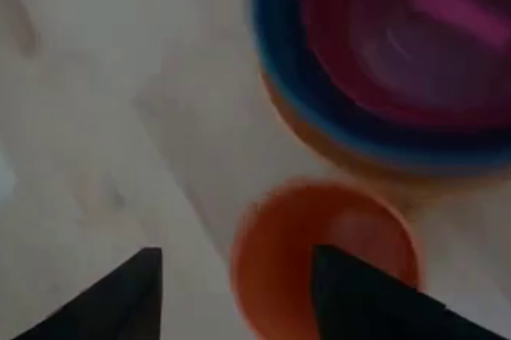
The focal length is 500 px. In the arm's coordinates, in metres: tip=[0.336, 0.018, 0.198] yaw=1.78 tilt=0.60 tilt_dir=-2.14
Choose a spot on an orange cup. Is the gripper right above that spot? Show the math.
Orange cup: at (334, 221)
Going straight down, the gripper lands at: (354, 227)
Gap right in the picture ≈ -0.012 m
Gap up in the picture ≈ 0.002 m
Picture right, in the arm's axes = (cos(yaw), sin(yaw)) = (cos(1.78), sin(1.78)) = (-0.208, 0.978)
Picture up, in the arm's axes = (-sin(yaw), cos(yaw)) = (-0.978, -0.208)
Move = gap right × picture right + gap up × picture up = -0.012 × (-0.208, 0.978) + 0.002 × (-0.978, -0.208) = (0.001, -0.012) m
Target = tip + move = (0.336, 0.018) + (0.001, -0.012) = (0.337, 0.006) m
Length of the move = √(0.001² + (-0.012)²) = 0.012 m
Lined up (within 0.02 m)? 0.012 < 0.02, so yes
